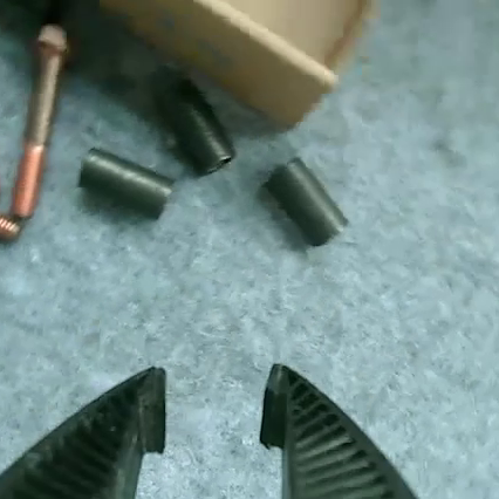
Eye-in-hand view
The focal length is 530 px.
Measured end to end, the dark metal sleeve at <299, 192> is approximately 3.5 centimeters.
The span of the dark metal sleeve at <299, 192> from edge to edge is 1.7 centimeters.
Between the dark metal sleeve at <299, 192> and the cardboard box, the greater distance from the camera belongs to the dark metal sleeve.
